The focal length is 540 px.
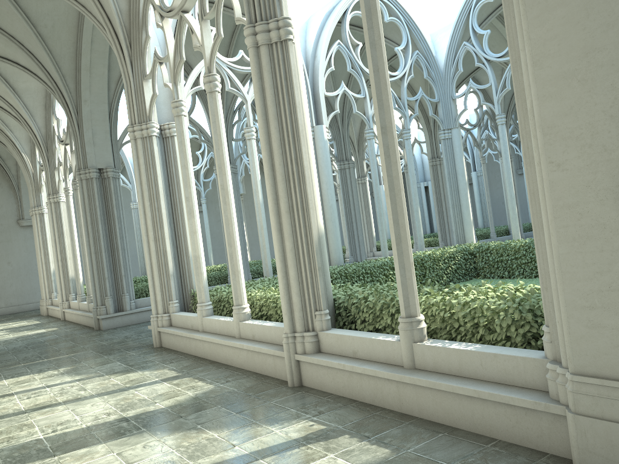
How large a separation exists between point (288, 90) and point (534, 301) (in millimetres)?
3397

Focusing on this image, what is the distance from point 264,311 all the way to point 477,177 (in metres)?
24.5

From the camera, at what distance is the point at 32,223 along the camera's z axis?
67.2 feet

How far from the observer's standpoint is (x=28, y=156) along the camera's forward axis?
65.5 ft

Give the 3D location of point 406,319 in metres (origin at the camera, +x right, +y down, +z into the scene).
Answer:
(0.85, 0.77, 4.72)

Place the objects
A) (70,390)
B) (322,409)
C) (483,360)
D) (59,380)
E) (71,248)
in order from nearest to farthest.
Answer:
(483,360) < (322,409) < (70,390) < (59,380) < (71,248)

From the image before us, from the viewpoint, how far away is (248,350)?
22.8ft

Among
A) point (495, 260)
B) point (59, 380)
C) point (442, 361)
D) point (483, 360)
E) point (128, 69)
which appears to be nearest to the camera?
point (483, 360)

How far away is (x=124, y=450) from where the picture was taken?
182 inches

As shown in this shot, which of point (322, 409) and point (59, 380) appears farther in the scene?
point (59, 380)

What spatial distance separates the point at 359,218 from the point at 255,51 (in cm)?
1280

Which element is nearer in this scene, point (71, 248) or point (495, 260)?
point (495, 260)

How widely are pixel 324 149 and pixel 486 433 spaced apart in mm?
8660

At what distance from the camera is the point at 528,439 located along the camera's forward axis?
3.66 meters

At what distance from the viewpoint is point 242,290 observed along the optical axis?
24.5 feet

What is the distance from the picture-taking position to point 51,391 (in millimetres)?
7277

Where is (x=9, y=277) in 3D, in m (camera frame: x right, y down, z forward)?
(-13.21, 2.01, 23.59)

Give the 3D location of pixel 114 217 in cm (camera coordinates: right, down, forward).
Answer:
(-499, -38, 1372)

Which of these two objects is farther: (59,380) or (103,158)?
(103,158)

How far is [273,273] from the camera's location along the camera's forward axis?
17.1 m

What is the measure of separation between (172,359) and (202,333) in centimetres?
65

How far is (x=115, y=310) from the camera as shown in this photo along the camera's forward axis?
13.7m

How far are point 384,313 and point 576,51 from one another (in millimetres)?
3174
